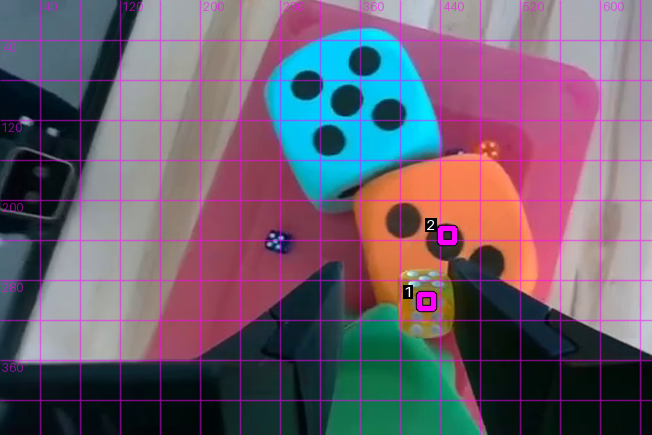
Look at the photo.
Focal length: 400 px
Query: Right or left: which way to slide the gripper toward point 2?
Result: Going by the photo, right.
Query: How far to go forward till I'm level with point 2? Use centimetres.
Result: It's 7.5cm.
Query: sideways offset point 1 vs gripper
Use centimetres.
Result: Maybe 0.4cm right.
